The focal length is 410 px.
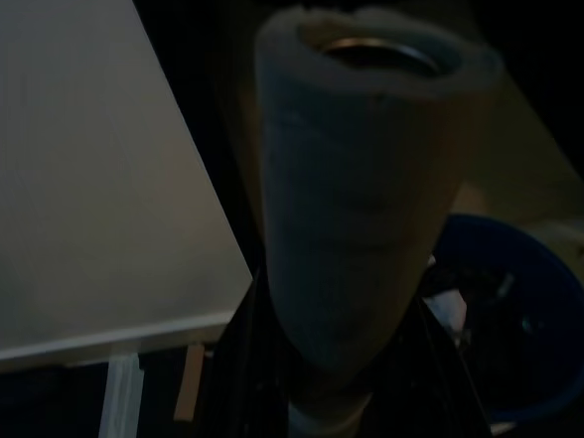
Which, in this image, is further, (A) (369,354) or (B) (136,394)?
(B) (136,394)

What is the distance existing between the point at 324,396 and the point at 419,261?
0.037 meters

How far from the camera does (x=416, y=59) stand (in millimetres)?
65

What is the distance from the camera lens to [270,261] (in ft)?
0.212

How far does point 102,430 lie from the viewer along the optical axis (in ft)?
2.420

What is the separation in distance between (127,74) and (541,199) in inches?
33.17

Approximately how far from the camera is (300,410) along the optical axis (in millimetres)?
84

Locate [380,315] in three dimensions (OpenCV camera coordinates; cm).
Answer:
(1.4, 1.5, 6.4)

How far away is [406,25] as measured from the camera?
0.066 metres

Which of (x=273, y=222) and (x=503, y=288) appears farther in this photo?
(x=503, y=288)

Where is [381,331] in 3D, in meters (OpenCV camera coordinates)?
(0.015, 0.019, 0.068)

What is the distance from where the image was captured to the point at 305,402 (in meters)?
0.081

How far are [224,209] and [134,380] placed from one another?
1.629 feet

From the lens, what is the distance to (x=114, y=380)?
78.6 centimetres

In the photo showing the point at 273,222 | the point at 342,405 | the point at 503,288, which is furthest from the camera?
the point at 503,288

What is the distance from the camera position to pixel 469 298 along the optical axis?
2.068 ft
